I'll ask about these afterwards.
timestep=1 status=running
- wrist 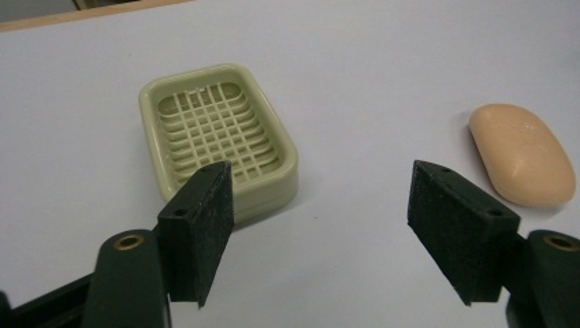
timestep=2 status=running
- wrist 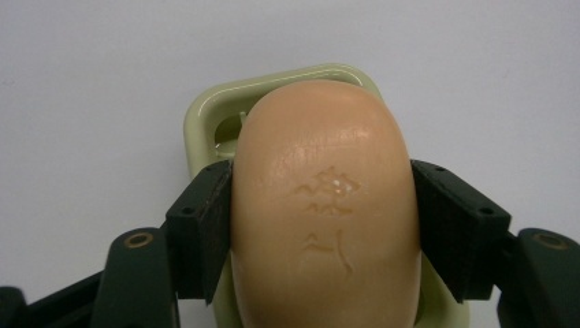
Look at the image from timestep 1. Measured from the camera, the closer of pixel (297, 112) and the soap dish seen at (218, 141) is the soap dish seen at (218, 141).
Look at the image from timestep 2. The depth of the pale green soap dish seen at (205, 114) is 12.2 centimeters.
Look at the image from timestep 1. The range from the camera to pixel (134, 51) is 29.8 centimeters.
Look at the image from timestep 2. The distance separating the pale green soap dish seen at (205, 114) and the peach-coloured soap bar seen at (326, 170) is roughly 6.7 centimeters.
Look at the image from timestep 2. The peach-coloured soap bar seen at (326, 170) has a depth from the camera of 7.6 centimeters.
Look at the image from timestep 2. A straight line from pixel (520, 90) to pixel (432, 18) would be 6.8 centimeters long.
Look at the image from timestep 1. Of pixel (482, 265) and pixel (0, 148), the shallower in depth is pixel (482, 265).
